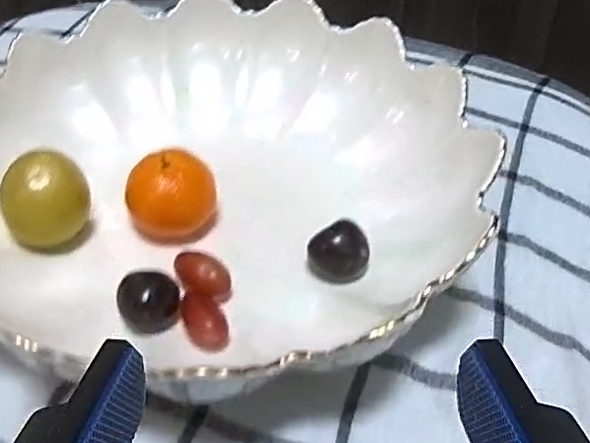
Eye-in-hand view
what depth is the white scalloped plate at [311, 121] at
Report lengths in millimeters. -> 371 mm
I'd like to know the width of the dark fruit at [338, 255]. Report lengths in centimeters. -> 2.9 cm
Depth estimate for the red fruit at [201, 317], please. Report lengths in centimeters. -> 25.1 cm
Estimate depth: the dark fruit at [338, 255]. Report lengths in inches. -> 10.9 in
